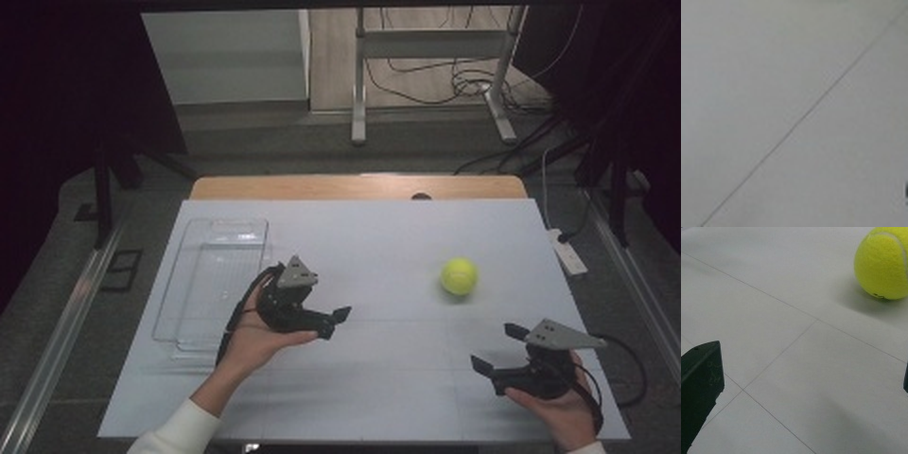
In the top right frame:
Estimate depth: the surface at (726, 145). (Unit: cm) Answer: 22.6
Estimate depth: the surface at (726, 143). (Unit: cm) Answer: 22.7
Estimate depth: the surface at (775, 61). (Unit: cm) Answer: 26.7
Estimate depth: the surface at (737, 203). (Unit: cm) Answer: 20.9
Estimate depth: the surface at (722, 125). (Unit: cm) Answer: 23.3
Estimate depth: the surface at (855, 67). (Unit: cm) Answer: 27.8
